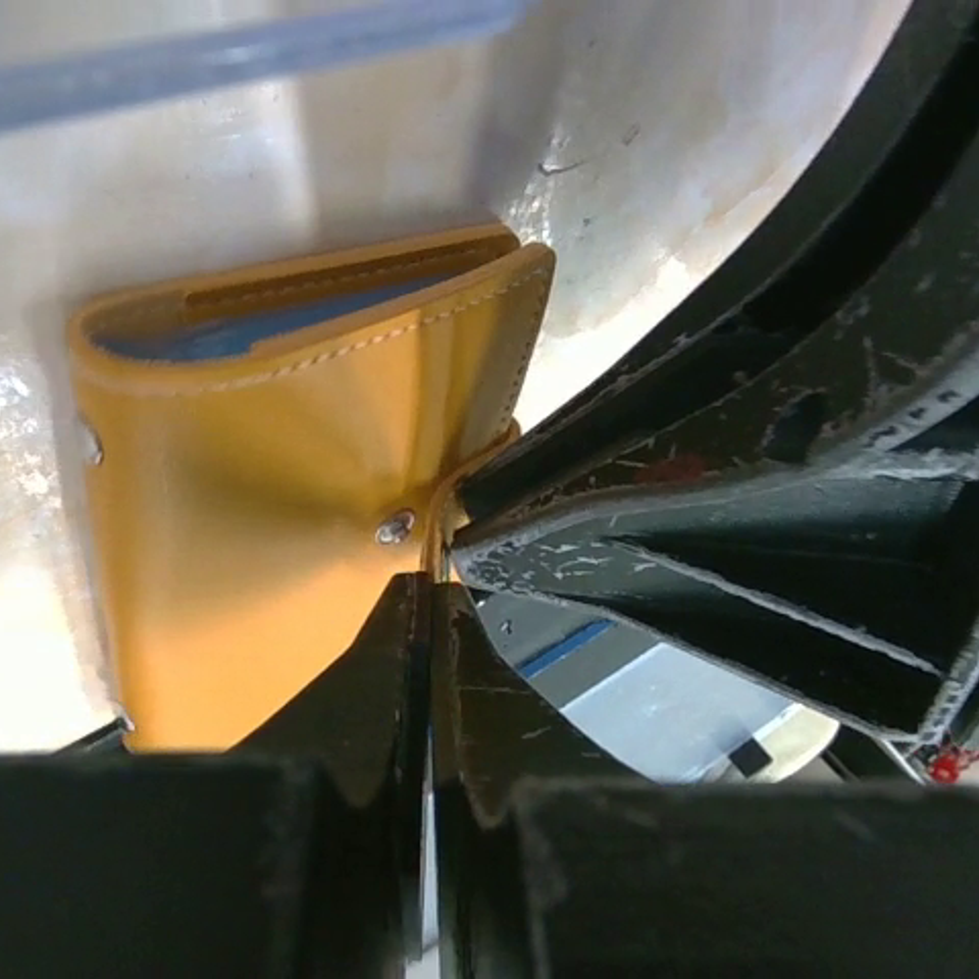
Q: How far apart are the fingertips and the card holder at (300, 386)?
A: Approximately 1.9 in.
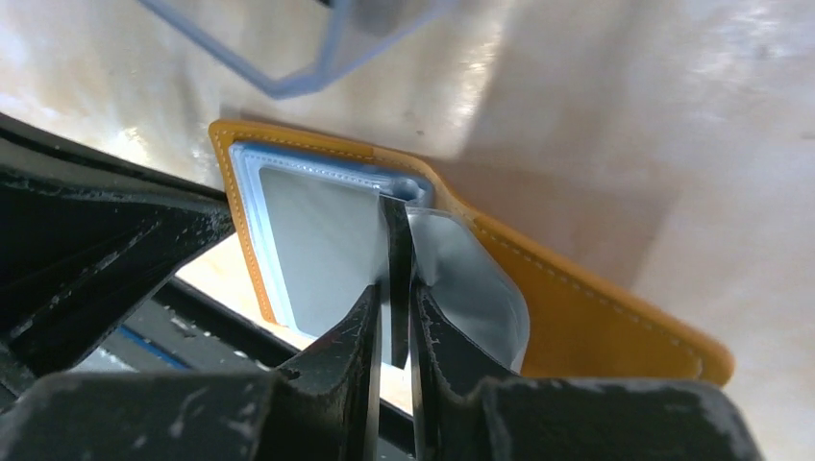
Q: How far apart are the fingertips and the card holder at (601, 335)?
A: Approximately 2.7 in.
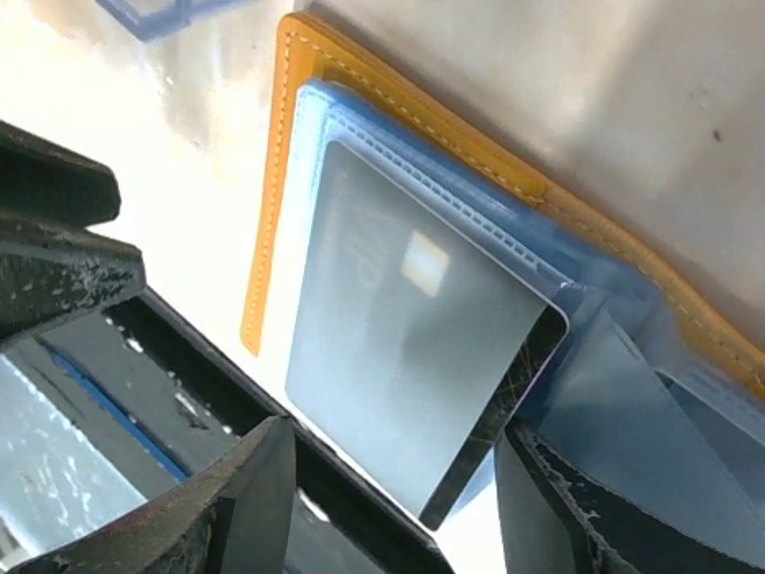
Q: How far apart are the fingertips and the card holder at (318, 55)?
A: Approximately 2.9 in.
